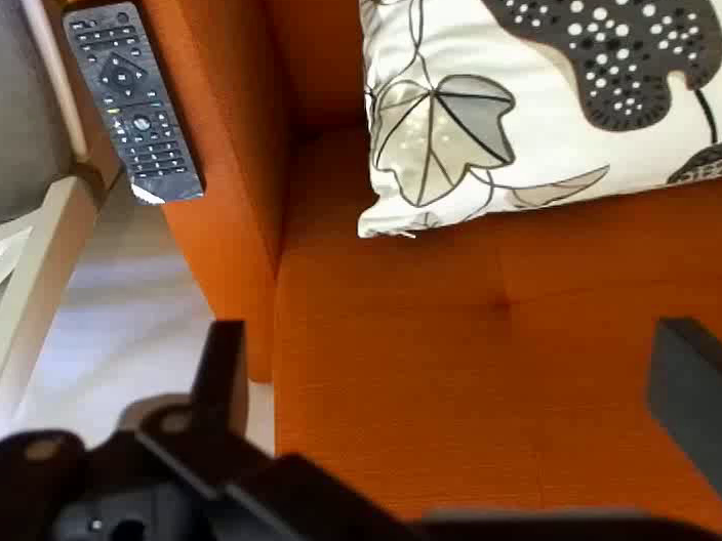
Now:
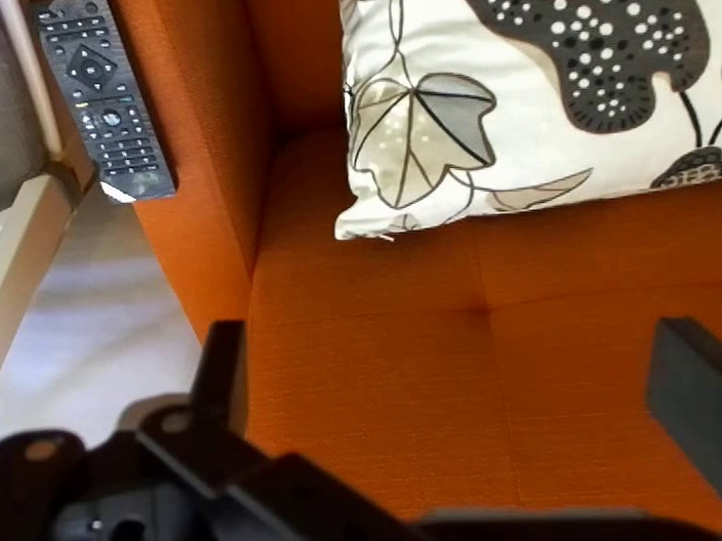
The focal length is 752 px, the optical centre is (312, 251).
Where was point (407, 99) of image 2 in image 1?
[428, 101]
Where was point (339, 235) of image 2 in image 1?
[362, 233]
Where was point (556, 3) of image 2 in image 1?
[573, 6]
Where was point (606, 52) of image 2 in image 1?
[622, 53]
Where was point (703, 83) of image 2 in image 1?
[717, 81]
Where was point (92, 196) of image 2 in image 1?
[118, 197]
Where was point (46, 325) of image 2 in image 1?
[78, 322]
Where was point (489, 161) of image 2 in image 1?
[508, 159]
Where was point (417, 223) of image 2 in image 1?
[438, 221]
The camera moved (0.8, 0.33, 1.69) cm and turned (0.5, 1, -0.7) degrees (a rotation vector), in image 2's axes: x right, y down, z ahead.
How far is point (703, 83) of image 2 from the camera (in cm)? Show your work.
Match in image 1: (717, 81)
Lens distortion: small
Corrected for the turn = (717, 81) rotated by (-0.5, -1, 0.7) degrees = (701, 94)
Shift in y = 94 - 83 = 11 px
Pixels from centre = 94 - 251 = -157 px
Depth = (focal length * move down - pixels from centre * move ahead) / shift = (752 * 0.33 - (-157) * 1.69) / 11 = (248.16 - (-265.33)) / 11 = 513.49 / 11 = 46.7 cm
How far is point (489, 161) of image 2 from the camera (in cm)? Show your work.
Match in image 1: (508, 159)
Lens distortion: small
Corrected for the turn = (508, 159) rotated by (-0.5, -1, 0.7) degrees = (495, 168)
Shift in y = 168 - 161 = 7 px, too small to triangulate
Depth ≈ 51.3 cm
